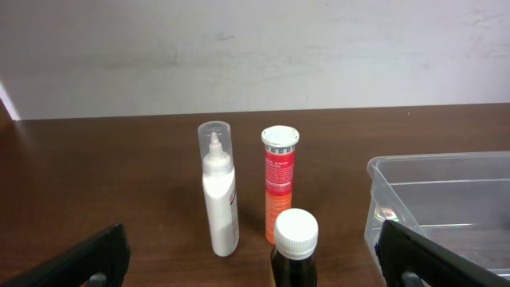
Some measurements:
Distance from the claw tips to the dark bottle @ column 296, row 227 is estimated at 3 in.
Relative to the camera, the white bottle @ column 218, row 176 sits at a depth of 10 in.
